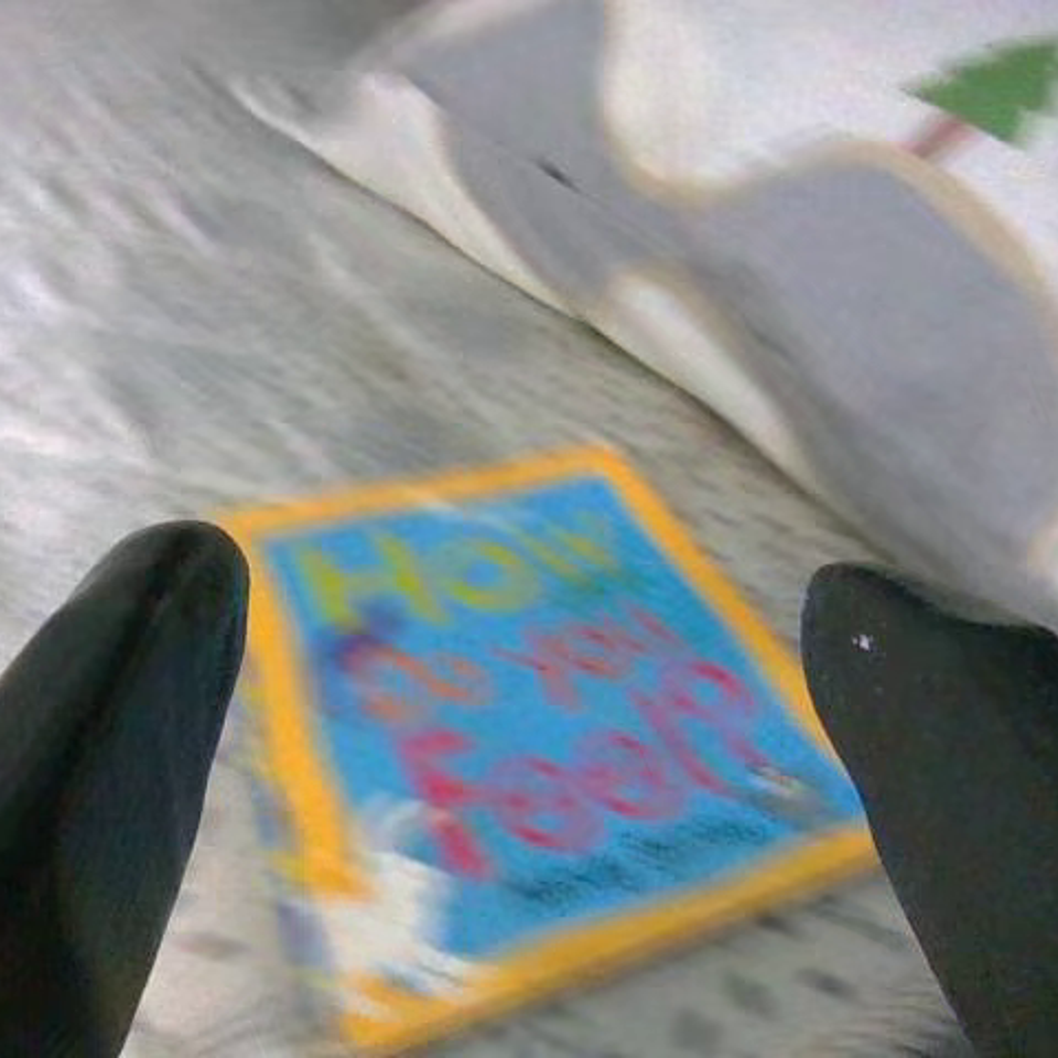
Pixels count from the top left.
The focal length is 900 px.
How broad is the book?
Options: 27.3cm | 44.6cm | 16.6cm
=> 16.6cm
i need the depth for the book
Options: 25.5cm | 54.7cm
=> 25.5cm
